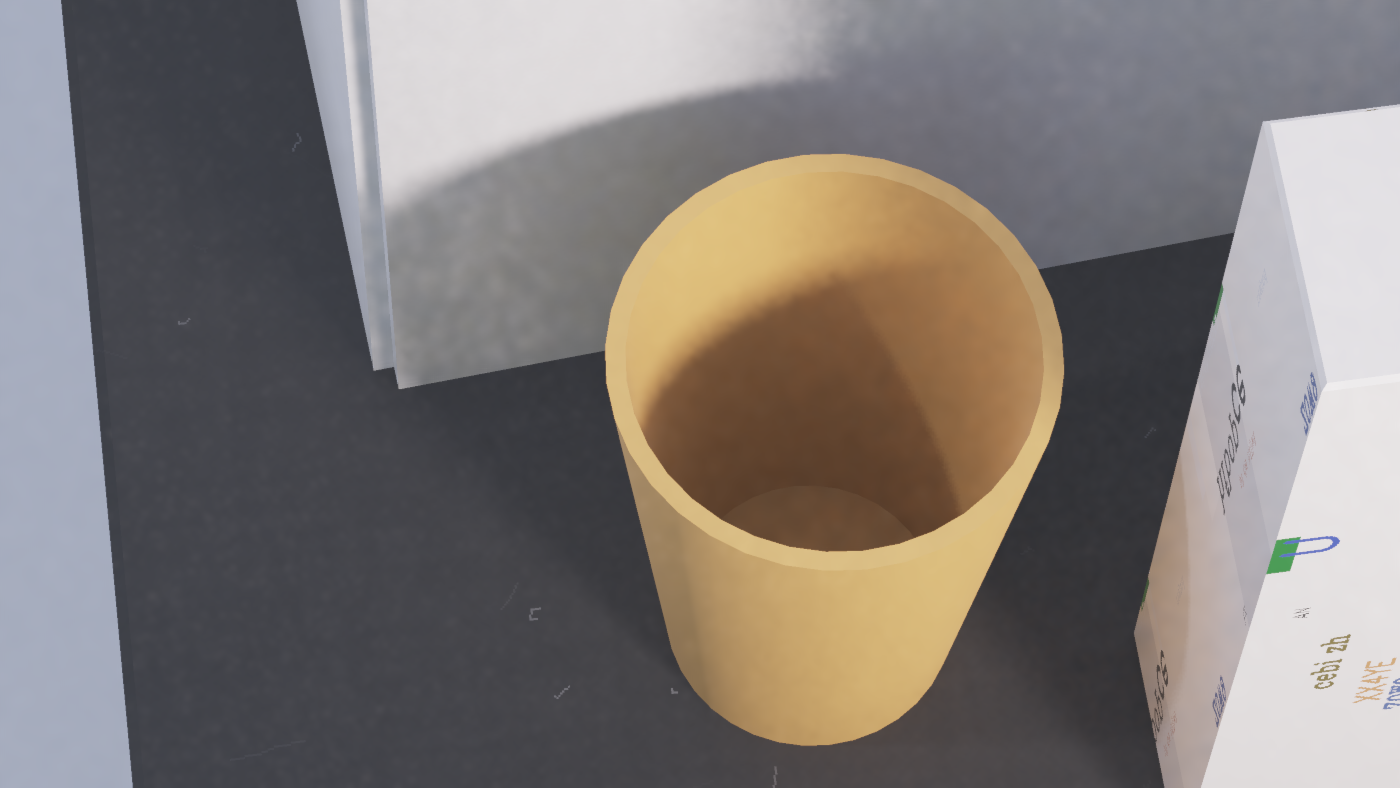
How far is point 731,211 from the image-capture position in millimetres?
798

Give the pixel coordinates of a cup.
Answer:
[827,431]

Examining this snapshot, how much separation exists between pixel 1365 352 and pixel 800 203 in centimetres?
13.6

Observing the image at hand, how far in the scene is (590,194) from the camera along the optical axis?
2.749 feet

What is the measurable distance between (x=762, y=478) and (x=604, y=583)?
32 millimetres

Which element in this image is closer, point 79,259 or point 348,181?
point 348,181

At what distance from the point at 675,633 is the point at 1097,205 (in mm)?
105

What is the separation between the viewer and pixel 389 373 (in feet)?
2.922

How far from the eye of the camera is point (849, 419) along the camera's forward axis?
85.9 cm

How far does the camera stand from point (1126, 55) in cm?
83.4

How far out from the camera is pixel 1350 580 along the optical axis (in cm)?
75.3

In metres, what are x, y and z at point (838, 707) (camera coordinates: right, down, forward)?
(0.022, 0.050, 0.842)

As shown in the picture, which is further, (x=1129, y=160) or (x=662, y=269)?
(x=1129, y=160)

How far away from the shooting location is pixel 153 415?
2.909ft

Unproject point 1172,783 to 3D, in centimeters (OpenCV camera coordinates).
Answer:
(7.7, 6.3, 85.3)

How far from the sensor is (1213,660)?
79.9 cm

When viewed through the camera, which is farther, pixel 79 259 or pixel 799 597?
pixel 79 259

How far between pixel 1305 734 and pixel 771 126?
127mm
